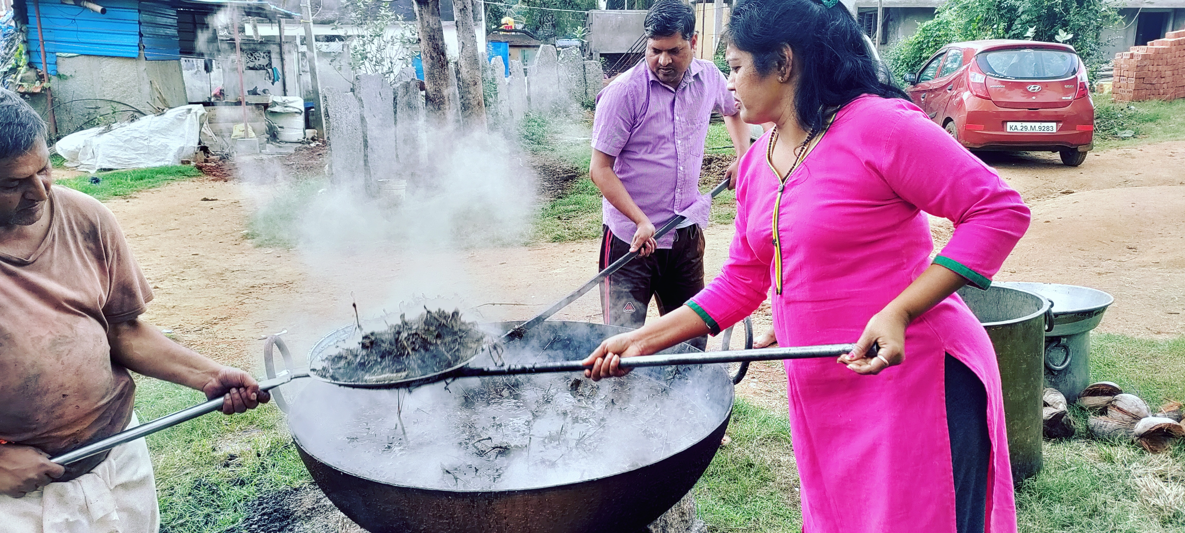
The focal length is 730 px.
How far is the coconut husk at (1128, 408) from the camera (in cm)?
363.9
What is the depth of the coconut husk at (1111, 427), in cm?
360.5
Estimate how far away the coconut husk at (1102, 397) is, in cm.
383.8
